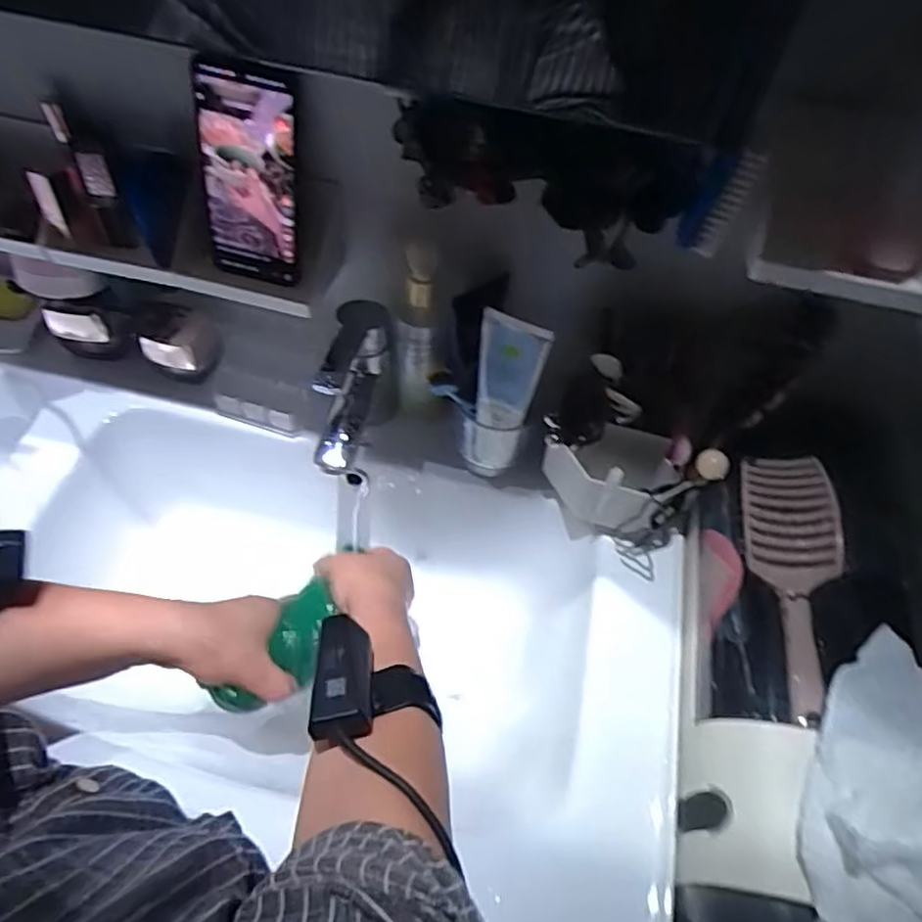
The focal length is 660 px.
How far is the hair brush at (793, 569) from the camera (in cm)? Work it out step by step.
Edge pixels: (788, 459), (807, 726)
True size across the view ~ 21.5 cm
Size in the image = sqrt((807 - 788)**2 + (726 - 459)**2) = 268 px
Distance = focal length * true size / size in the image = 660 * 21.5 / 268 = 52.9 cm
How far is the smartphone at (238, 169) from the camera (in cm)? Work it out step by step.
Edge pixels: (245, 62), (248, 276)
True size across the view ~ 17.0 cm
Size in the image = sqrt((248 - 245)**2 + (276 - 62)**2) = 214 px
Distance = focal length * true size / size in the image = 660 * 17.0 / 214 = 52.4 cm
